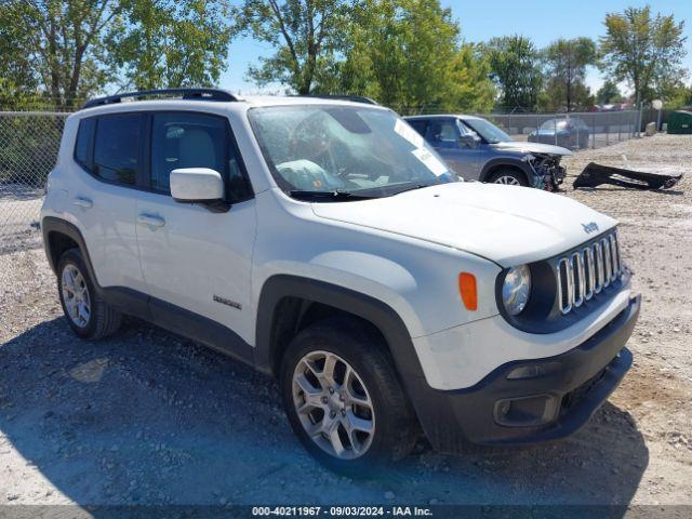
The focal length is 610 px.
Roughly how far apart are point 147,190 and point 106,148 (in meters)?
0.75

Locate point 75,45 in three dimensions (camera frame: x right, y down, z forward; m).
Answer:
(-7.16, -5.64, 16.11)

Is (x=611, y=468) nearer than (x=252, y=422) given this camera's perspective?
Yes

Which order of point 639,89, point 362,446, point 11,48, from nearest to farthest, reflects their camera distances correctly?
point 362,446
point 11,48
point 639,89

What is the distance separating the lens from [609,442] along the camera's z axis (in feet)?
11.0

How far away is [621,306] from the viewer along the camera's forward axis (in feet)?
10.3

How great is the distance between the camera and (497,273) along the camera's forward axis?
2.52m

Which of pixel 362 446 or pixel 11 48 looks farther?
pixel 11 48

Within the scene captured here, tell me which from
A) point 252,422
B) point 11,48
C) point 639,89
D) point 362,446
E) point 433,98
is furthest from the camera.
point 639,89

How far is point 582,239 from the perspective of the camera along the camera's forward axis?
2.99 meters

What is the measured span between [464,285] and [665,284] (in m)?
4.51

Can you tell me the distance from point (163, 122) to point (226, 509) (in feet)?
8.04

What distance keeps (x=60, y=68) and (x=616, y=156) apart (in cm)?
1923

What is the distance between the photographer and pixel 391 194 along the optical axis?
3.43 metres

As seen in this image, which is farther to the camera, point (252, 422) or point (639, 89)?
point (639, 89)

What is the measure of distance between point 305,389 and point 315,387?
0.06 metres

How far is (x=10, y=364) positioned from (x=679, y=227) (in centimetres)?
881

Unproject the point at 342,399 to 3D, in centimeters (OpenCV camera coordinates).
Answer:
(-2, 70, 304)

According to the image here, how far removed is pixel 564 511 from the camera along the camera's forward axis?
2.80 metres

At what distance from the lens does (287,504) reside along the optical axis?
115 inches

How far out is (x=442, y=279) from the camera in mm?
2562

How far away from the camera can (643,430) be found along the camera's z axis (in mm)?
3469

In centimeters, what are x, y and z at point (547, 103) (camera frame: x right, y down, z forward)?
(2421, -1876, 7319)
